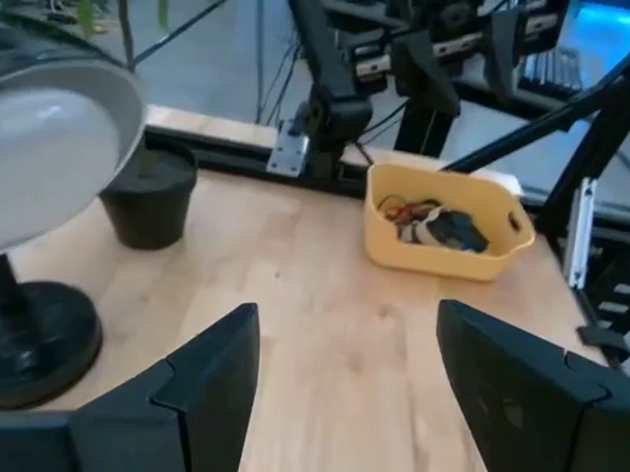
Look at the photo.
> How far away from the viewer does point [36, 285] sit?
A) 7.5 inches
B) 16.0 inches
B) 16.0 inches
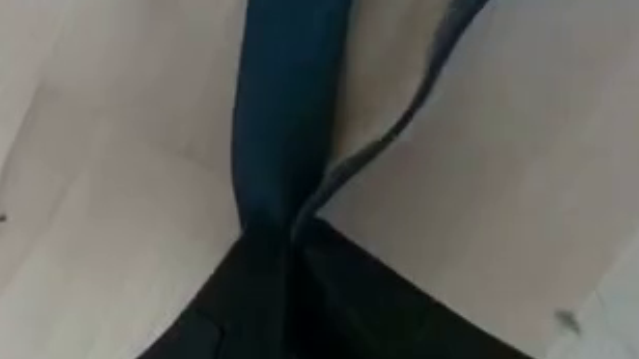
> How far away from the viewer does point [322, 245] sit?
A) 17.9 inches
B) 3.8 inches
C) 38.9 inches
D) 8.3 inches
B) 3.8 inches
